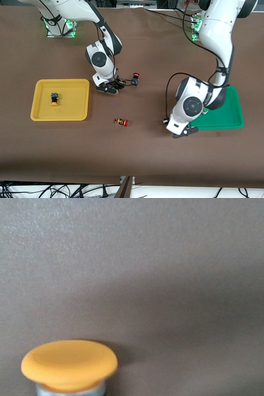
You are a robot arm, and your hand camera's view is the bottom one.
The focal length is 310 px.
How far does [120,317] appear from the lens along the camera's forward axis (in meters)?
0.140

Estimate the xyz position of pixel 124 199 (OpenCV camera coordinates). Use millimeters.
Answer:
(-4, -41, 133)

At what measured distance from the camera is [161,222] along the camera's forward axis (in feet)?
0.438

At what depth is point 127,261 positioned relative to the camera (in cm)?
13.6

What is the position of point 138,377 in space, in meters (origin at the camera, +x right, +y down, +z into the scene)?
(0.003, 0.038, 0.143)

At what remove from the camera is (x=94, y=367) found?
117mm

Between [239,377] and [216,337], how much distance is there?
0.86 inches

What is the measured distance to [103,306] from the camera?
0.139 m

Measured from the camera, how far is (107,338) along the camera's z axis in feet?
0.463

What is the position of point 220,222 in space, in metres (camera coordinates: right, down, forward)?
(0.036, -0.030, 0.133)

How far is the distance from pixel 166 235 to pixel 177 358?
54 mm

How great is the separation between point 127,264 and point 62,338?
0.148 ft

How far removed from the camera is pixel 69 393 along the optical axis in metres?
0.114

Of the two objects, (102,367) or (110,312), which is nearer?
(102,367)

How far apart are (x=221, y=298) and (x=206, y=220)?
33 millimetres

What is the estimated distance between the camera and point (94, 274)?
0.138 meters

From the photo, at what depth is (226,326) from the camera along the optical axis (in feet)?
0.455

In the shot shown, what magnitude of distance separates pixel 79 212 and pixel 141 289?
42 millimetres

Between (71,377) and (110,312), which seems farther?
(110,312)

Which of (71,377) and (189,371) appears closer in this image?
(71,377)

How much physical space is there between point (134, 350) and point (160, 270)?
38mm
